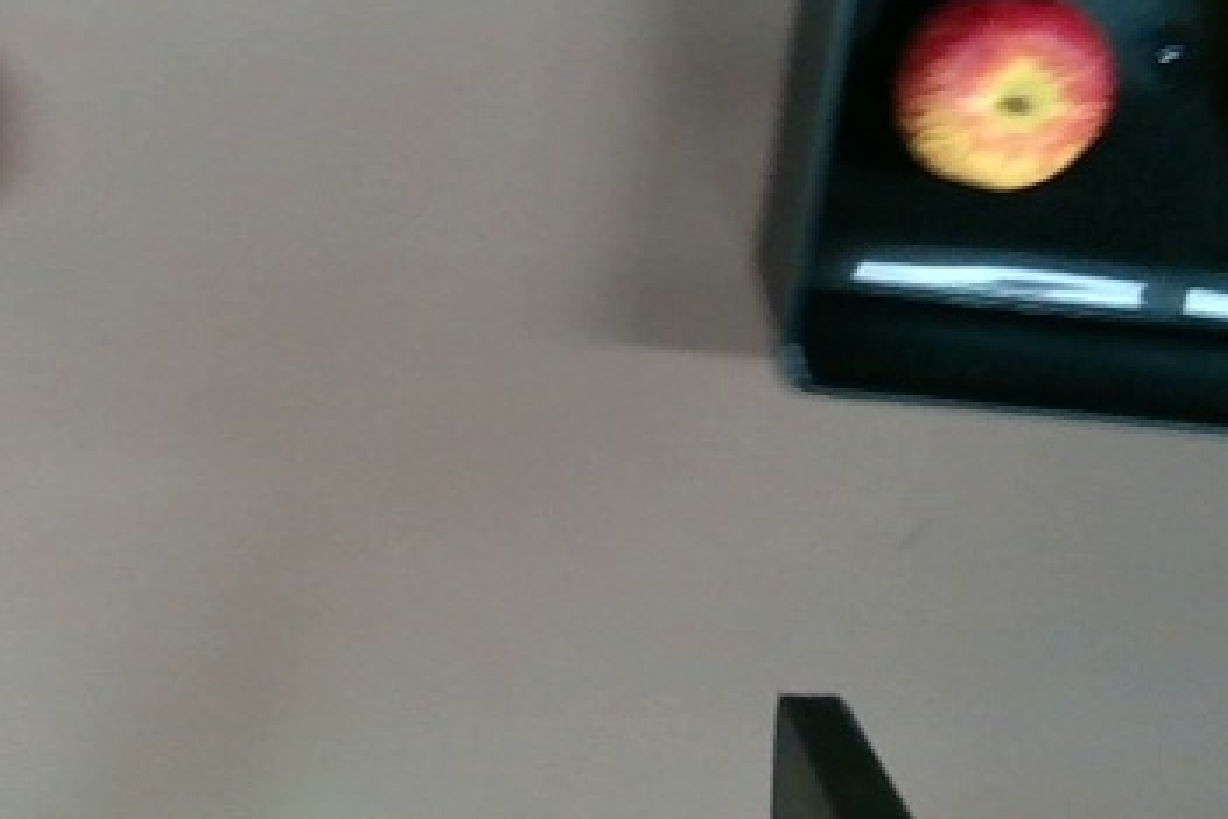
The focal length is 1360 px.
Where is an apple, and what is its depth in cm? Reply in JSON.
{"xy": [1005, 96], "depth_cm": 48.4}
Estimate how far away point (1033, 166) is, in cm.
49.2
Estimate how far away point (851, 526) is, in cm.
60.6
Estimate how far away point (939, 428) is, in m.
0.59
